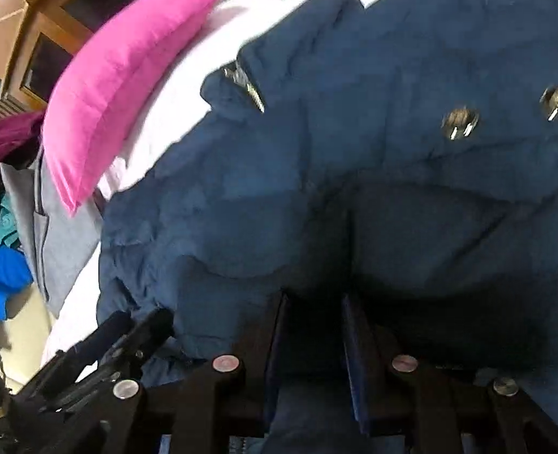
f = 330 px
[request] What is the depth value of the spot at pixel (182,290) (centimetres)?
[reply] The depth is 17.7 cm.
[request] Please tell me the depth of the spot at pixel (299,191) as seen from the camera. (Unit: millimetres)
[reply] The camera is 148 mm from the spot at pixel (299,191).
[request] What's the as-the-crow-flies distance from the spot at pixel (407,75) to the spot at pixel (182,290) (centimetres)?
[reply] My estimate is 15.9 cm.
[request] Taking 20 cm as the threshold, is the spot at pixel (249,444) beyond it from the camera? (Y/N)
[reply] N
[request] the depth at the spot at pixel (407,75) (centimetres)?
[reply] Approximately 13.2 cm.
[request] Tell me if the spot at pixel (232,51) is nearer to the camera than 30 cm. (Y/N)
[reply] N
